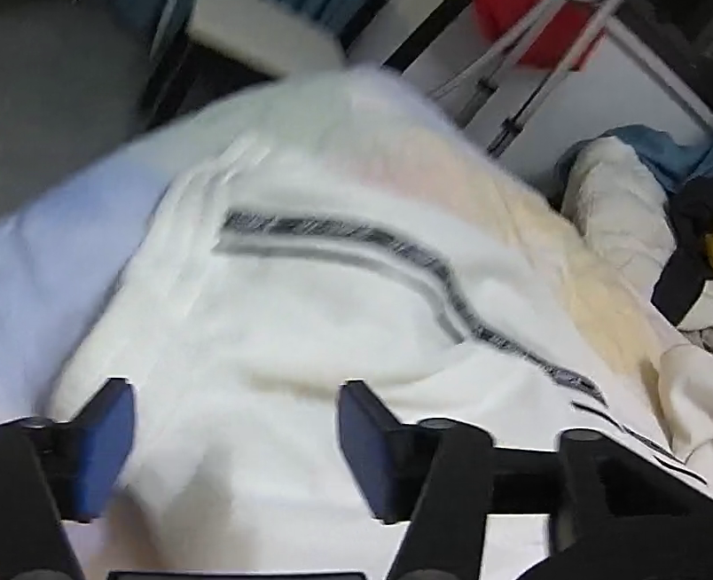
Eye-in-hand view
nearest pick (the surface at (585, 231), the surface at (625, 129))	The surface at (585, 231)
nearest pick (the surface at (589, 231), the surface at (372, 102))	The surface at (372, 102)
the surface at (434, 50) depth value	1.85 m
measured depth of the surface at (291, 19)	1.65 m
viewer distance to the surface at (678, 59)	1.76 m
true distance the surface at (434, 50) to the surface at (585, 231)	0.78 m
